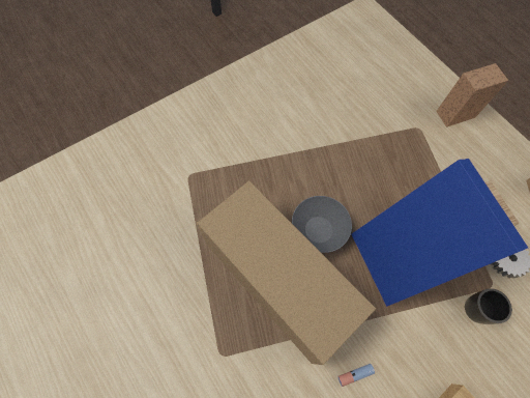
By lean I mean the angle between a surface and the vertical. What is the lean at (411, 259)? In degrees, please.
28

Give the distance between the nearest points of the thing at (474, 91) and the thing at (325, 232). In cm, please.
27.1

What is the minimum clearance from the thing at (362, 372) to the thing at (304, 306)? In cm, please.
3.5

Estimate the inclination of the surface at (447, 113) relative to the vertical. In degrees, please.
0

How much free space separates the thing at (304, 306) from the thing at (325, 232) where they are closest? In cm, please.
1.1

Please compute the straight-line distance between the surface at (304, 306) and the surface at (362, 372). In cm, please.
15.1

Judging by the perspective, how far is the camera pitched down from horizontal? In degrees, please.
67

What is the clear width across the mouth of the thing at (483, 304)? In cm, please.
4.1

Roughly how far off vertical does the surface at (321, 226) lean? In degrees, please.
90

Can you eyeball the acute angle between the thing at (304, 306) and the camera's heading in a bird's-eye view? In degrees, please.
44

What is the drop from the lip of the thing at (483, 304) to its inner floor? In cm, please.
3.7

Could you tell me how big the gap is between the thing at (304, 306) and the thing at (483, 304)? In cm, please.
16.3

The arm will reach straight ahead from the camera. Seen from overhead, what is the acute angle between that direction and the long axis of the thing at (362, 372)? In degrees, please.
69

